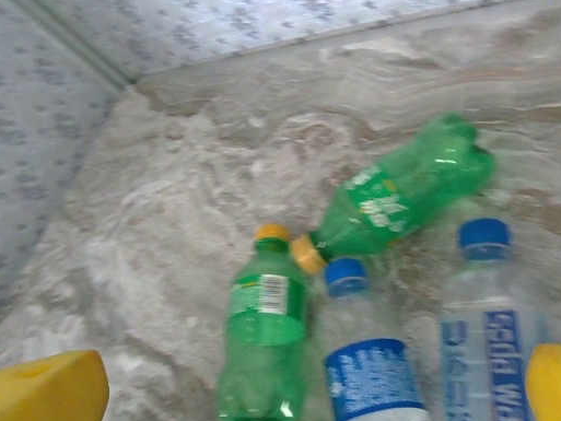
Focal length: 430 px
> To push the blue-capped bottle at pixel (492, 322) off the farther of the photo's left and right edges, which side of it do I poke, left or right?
right
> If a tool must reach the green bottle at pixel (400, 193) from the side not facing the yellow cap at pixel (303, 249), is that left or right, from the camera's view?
right
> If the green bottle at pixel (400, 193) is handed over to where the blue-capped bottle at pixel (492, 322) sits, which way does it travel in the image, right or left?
right
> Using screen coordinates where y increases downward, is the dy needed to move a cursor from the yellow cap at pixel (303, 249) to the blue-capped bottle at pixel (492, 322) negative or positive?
positive
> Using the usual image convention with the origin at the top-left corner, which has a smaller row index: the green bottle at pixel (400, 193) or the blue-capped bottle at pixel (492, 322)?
the green bottle
